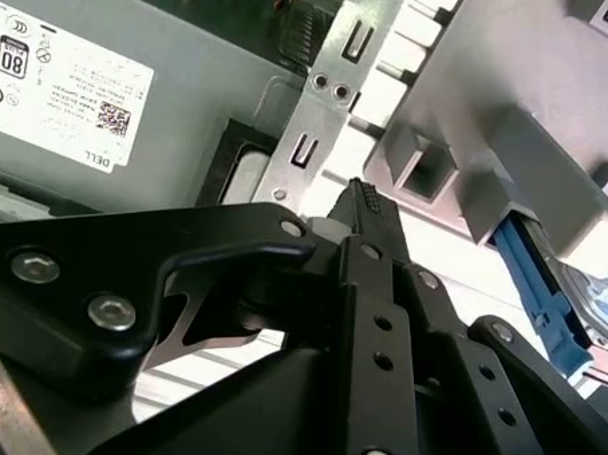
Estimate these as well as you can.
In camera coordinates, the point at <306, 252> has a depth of 11 centimeters.
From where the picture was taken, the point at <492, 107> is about 33 centimeters away.
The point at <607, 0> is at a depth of 27 centimeters.
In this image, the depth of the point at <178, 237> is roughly 10 centimeters.
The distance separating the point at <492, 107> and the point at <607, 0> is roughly 8 centimeters.
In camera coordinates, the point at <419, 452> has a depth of 7 centimeters.
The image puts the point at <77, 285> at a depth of 8 centimeters.
